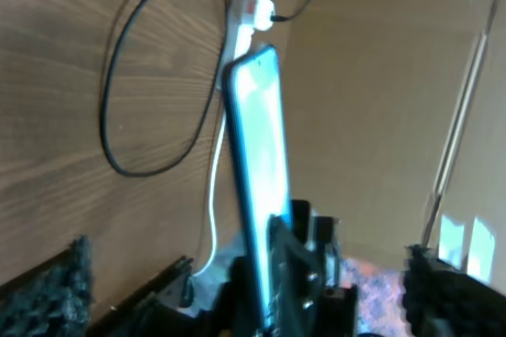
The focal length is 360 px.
<question>For a straight-on approach to the phone at 253,74, what lateral and vertical repositioning does the gripper need first, in mm? Number only. Positive means right and up.</question>
<answer>[+1, +24]</answer>
<question>how far forward must the claw go to be level with the phone at 253,74
(Unit: mm) Number only.</question>
<answer>102</answer>
